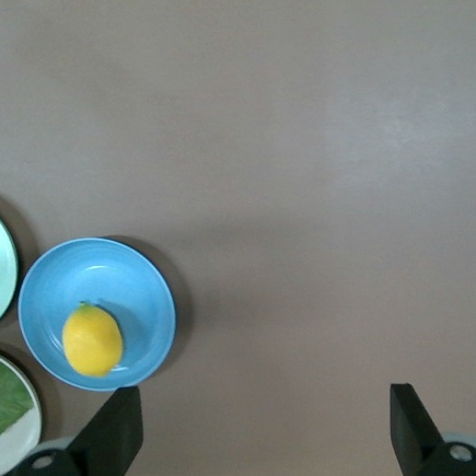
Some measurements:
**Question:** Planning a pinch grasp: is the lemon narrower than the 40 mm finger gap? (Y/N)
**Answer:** N

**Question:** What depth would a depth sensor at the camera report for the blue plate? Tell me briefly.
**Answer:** Around 536 mm.

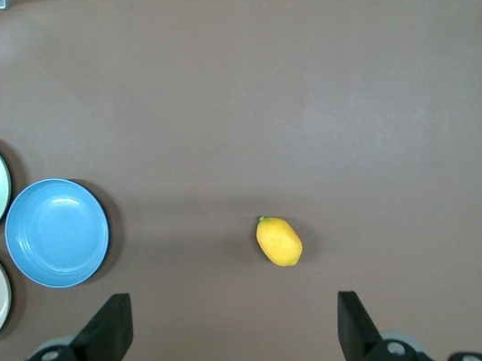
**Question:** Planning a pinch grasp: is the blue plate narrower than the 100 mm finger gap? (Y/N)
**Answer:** N

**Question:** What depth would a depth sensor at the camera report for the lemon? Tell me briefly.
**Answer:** Around 547 mm.

